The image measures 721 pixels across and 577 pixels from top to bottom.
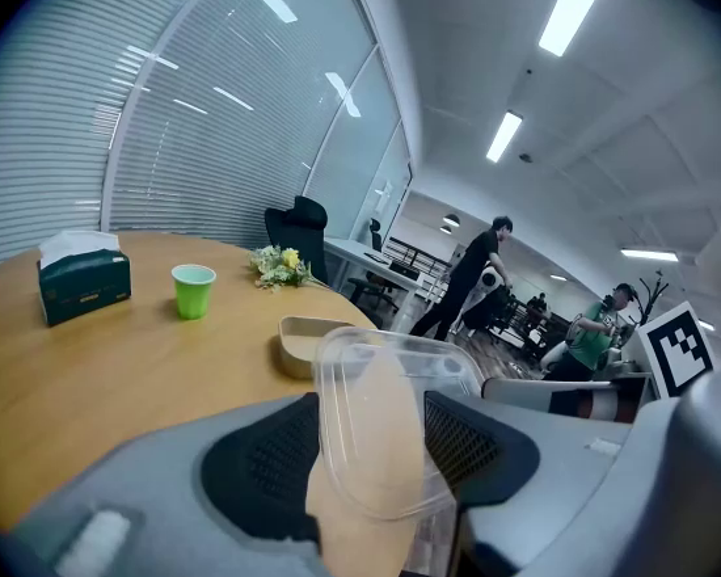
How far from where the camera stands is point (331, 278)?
2430mm

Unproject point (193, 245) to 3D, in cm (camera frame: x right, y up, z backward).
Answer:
(-55.5, 14.8, -54.7)

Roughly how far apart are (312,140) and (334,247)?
81.0 centimetres

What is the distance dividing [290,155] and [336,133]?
18.44 inches

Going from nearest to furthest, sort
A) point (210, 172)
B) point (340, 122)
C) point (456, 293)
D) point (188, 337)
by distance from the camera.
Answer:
point (188, 337) < point (210, 172) < point (340, 122) < point (456, 293)

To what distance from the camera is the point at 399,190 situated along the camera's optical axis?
3417 mm

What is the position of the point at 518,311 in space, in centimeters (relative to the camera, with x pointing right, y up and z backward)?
(360.2, -48.7, -376.5)

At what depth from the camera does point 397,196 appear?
348.5cm

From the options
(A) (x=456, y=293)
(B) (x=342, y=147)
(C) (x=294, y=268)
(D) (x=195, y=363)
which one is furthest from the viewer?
(A) (x=456, y=293)

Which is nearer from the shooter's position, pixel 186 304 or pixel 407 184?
pixel 186 304

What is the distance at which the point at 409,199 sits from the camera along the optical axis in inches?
169.65

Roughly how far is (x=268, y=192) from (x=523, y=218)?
443.4 cm

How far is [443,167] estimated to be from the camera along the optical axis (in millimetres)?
3504

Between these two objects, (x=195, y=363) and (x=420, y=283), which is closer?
(x=195, y=363)

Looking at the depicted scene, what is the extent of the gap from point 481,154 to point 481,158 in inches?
5.99

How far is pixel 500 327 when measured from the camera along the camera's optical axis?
3.735 m

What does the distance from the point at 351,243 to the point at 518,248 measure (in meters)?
3.997

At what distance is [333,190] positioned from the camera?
5.322ft

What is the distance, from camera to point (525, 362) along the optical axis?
10.234 ft

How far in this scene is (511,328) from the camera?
12.655 feet

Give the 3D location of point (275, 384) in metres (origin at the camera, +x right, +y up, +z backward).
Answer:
(-0.120, -0.134, -0.249)

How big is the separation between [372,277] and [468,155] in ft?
10.451

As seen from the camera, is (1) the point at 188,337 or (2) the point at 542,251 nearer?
(1) the point at 188,337
